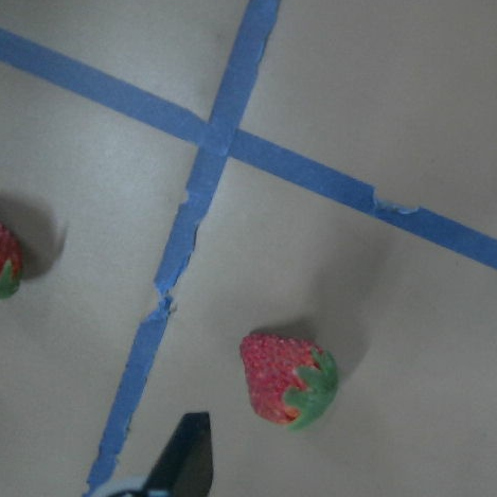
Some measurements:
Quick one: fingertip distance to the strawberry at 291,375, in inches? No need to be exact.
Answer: 1
